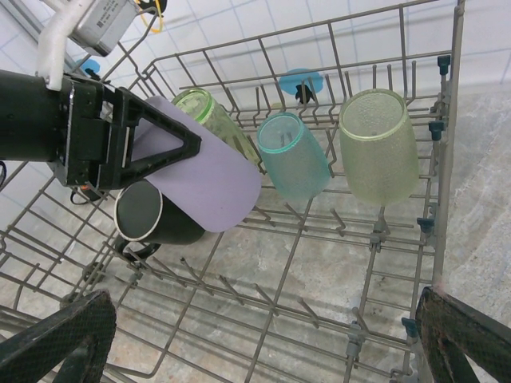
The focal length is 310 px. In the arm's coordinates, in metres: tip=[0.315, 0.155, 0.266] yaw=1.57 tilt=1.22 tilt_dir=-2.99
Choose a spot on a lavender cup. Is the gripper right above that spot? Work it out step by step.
Lavender cup: at (206, 182)
Going straight down, the gripper lands: below the picture
Error right in the picture: about -0.087 m
Error up in the picture: about 0.154 m
Picture right, in the arm's axes = (cos(yaw), sin(yaw)) = (cos(1.57), sin(1.57)) = (0.001, 1.000)
Picture up, in the arm's axes = (-sin(yaw), cos(yaw)) = (-1.000, 0.001)
Move = error right * picture right + error up * picture up = -0.087 * (0.001, 1.000) + 0.154 * (-1.000, 0.001) = (-0.154, -0.087) m
Goal = tip + move = (0.315, 0.155) + (-0.154, -0.087) = (0.161, 0.068) m
Distance to move = sqrt((-0.154)^2 + (-0.087)^2) = 0.177 m
Lined up (within 0.02 m)? 0.177 >= 0.02, so no
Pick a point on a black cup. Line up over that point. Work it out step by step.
Black cup: at (148, 217)
Going straight down, the gripper lands: below the picture
Error right in the picture: about -0.200 m
Error up in the picture: about 0.185 m
Picture right, in the arm's axes = (cos(yaw), sin(yaw)) = (cos(1.57), sin(1.57)) = (0.001, 1.000)
Picture up, in the arm's axes = (-sin(yaw), cos(yaw)) = (-1.000, 0.001)
Move = error right * picture right + error up * picture up = -0.200 * (0.001, 1.000) + 0.185 * (-1.000, 0.001) = (-0.185, -0.200) m
Goal = tip + move = (0.315, 0.155) + (-0.185, -0.200) = (0.130, -0.045) m
Distance to move = sqrt((-0.185)^2 + (-0.200)^2) = 0.272 m
Lined up to begin with (within 0.02 m)? 0.272 >= 0.02, so no
